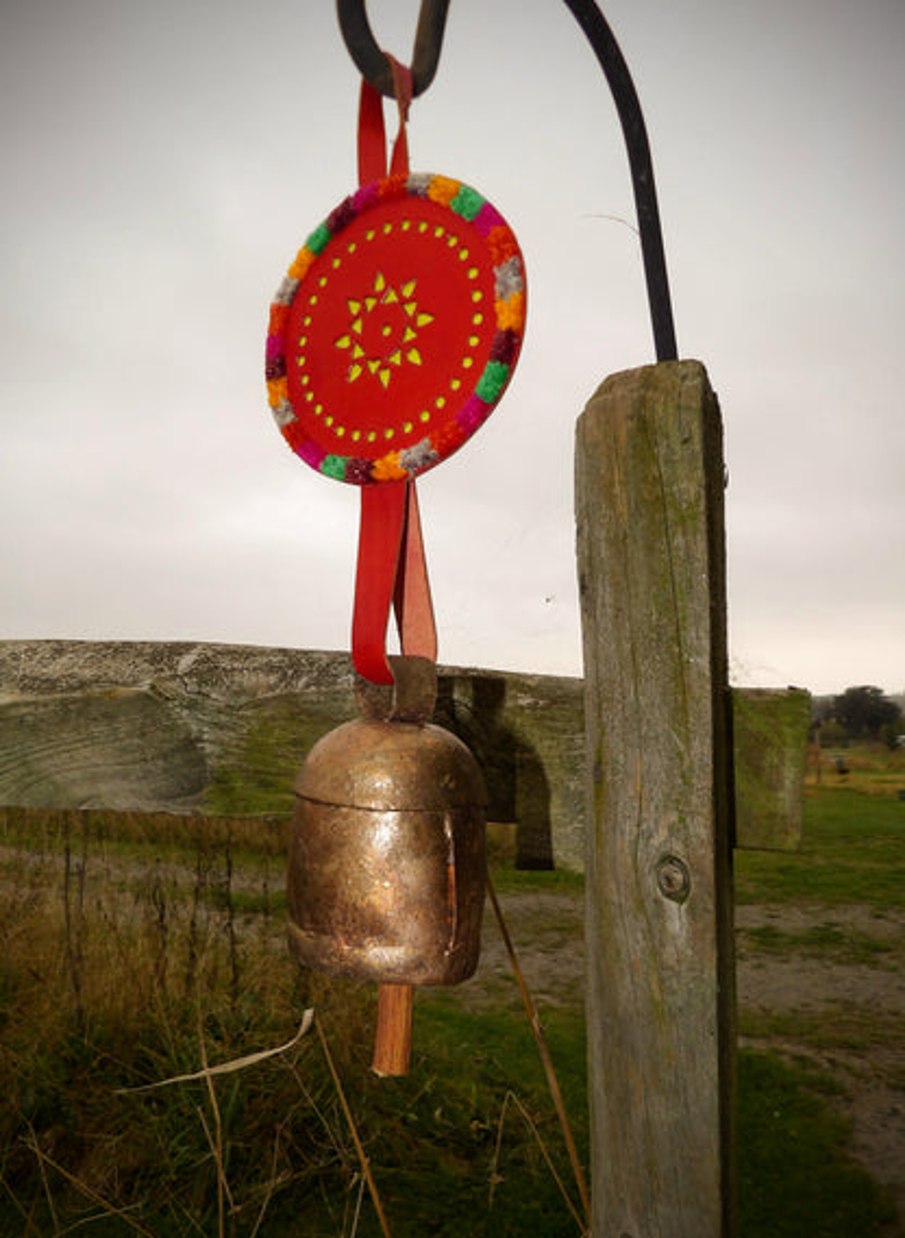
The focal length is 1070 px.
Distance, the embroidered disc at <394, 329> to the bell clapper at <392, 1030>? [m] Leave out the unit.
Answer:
0.228
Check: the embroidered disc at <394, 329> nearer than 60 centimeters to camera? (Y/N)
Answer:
Y
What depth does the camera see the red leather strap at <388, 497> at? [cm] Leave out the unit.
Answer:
35.7
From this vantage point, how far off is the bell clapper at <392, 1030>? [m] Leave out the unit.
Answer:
0.347
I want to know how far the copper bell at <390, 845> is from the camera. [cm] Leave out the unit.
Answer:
32.6
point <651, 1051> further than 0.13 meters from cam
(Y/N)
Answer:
Y
